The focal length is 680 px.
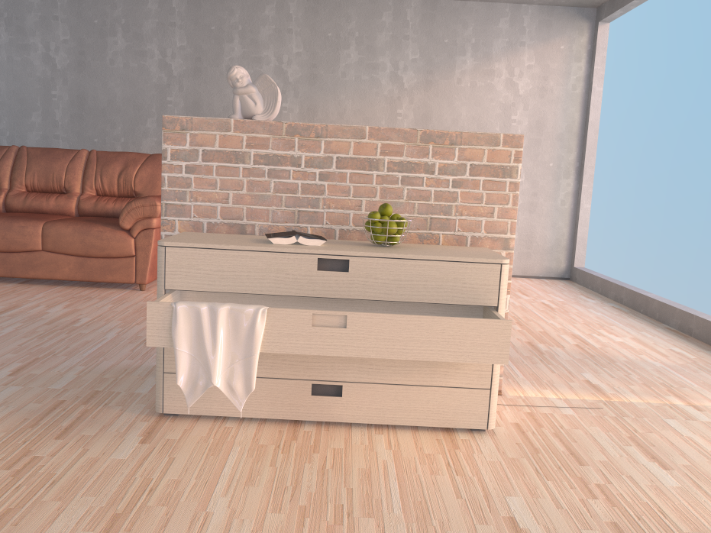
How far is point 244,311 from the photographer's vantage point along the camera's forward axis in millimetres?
2046

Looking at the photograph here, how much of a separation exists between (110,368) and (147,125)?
3871mm

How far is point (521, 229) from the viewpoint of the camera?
20.9 ft

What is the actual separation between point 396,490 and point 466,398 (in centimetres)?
54

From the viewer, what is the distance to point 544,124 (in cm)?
625

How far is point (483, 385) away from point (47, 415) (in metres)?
1.49

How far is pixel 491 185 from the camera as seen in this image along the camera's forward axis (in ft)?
8.80

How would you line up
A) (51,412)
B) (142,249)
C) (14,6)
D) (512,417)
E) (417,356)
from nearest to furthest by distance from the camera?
(417,356), (51,412), (512,417), (142,249), (14,6)

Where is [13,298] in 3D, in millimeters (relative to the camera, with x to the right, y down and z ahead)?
(-2118, 201, 4168)

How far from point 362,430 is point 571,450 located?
70 cm

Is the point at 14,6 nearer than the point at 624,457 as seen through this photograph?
No

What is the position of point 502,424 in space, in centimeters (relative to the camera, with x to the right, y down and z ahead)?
(53, 57, 245)

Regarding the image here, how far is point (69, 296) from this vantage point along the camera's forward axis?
4.34 metres

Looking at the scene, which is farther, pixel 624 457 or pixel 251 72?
pixel 251 72

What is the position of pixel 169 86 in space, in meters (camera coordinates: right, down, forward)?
(-1.69, -1.64, 6.17)

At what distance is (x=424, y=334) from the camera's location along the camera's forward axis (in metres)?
2.07

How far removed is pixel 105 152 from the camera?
5.37 m

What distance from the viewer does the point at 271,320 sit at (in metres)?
2.06

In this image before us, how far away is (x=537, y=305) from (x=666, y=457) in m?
2.79

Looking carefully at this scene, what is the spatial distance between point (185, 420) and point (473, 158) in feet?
4.78

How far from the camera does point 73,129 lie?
20.4 ft

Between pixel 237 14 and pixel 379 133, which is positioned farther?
pixel 237 14

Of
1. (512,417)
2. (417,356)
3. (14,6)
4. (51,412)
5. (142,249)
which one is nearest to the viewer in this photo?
(417,356)
